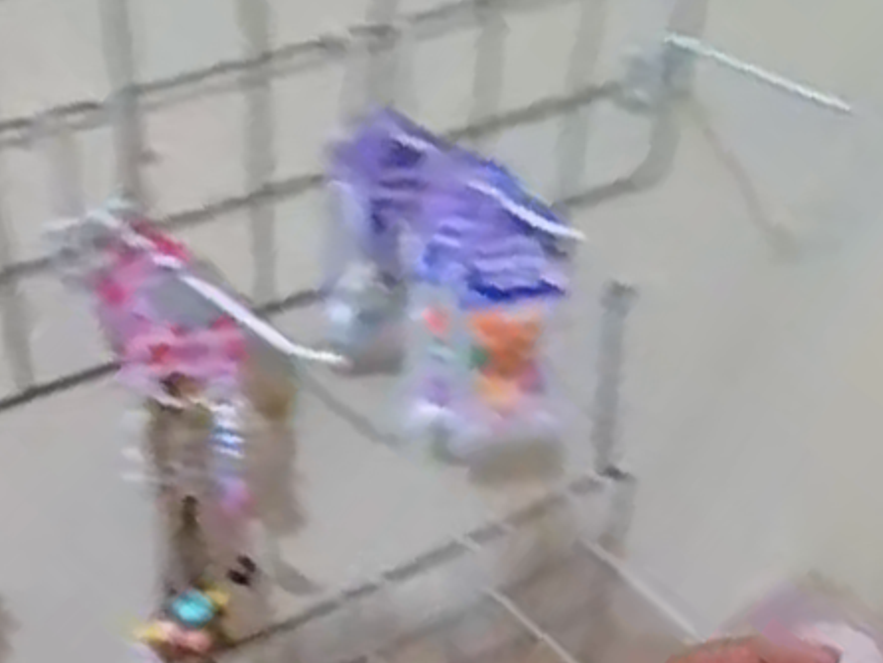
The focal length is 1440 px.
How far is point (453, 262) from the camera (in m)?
0.548
